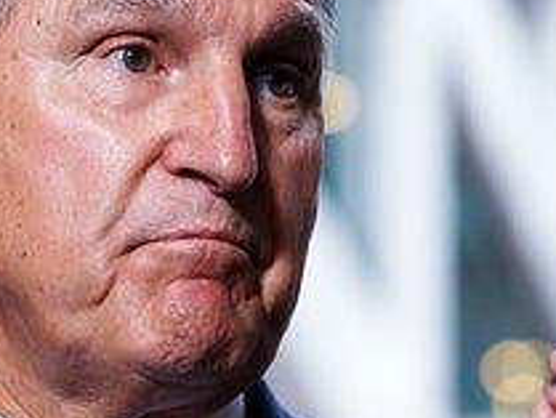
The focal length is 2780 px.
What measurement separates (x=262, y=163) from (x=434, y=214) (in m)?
5.43

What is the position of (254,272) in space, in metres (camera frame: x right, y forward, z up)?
(-0.02, 1.98, -0.05)

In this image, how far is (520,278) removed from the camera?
366 inches

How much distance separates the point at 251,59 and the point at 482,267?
6.69m

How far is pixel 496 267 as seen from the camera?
894cm

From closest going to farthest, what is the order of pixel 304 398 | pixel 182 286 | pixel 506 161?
pixel 182 286, pixel 304 398, pixel 506 161

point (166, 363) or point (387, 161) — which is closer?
point (166, 363)

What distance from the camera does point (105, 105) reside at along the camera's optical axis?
6.53 feet

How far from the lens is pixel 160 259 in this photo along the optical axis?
1.95m

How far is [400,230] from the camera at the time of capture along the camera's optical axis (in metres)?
7.15

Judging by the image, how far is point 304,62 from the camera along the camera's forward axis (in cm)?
205

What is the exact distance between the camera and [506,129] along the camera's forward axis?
865 centimetres

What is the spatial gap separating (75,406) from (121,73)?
0.25m

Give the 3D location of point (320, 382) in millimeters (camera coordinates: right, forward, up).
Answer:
(94, 6167, -384)

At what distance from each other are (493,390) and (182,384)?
22.5 feet

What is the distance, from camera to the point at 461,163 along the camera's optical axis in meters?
8.36

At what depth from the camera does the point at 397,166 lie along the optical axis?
7.23m

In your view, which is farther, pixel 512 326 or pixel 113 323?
pixel 512 326

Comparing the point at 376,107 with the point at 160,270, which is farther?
the point at 376,107

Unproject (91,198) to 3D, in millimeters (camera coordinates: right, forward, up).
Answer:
(-132, 1978, 8)

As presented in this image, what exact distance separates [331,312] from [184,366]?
442 cm

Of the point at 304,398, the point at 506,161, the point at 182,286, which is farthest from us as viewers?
the point at 506,161

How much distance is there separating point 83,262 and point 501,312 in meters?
7.06
